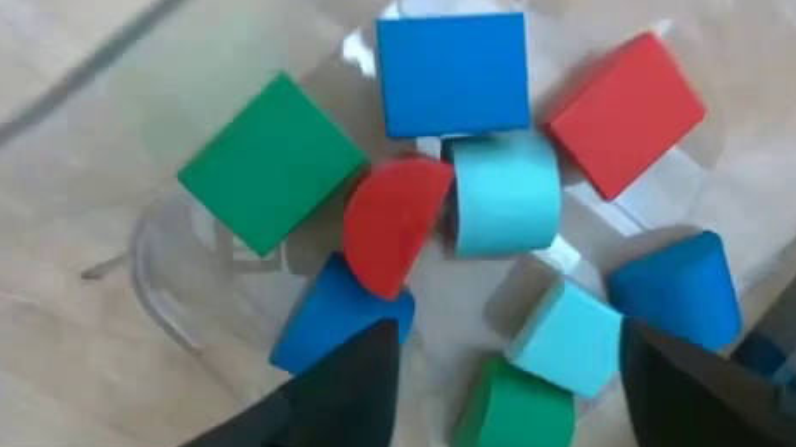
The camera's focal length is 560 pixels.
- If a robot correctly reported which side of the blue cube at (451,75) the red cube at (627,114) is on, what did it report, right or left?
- right
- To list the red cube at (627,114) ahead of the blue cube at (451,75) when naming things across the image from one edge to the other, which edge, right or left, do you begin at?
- right
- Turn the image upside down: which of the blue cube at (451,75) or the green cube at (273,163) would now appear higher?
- the green cube
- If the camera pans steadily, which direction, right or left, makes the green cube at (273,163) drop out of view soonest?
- right
